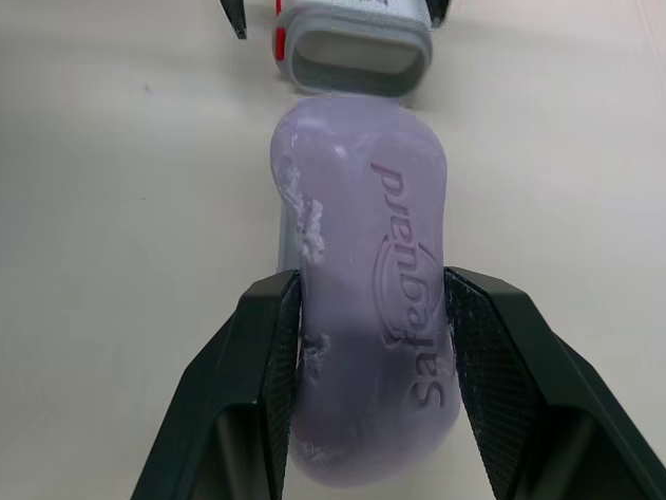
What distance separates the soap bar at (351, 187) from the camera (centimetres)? Depth: 9.0 cm.
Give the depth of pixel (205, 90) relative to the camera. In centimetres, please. 18.9 cm, roughly.
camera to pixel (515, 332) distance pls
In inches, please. That's 2.6 in.
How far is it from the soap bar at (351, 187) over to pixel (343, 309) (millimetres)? approx 26 mm
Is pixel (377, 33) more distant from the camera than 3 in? Yes
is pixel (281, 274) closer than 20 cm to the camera Yes
